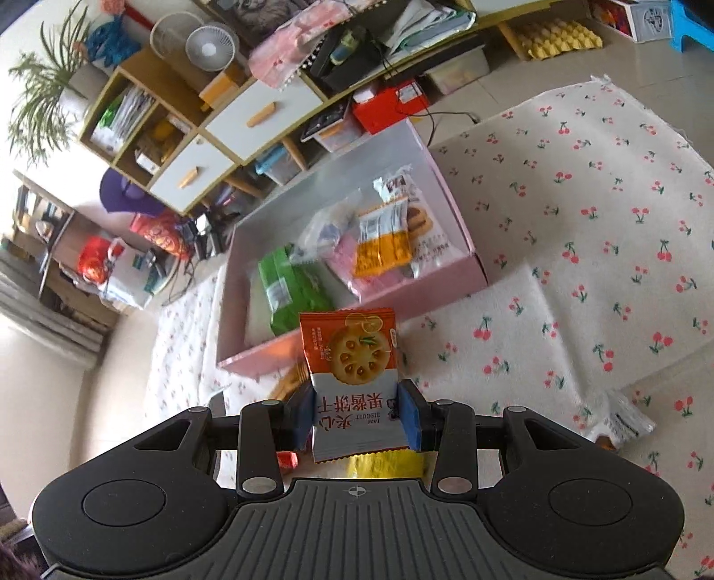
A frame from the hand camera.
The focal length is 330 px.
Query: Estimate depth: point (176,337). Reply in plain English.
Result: The depth at point (176,337) is 48.6 centimeters.
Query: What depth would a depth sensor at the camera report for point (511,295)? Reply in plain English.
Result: Point (511,295) appears at a camera distance of 21.9 centimeters.
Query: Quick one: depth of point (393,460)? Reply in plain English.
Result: Point (393,460) appears at a camera distance of 19.5 centimeters.
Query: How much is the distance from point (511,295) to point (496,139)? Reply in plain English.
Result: The segment joining point (511,295) and point (496,139) has a length of 17.7 centimeters.
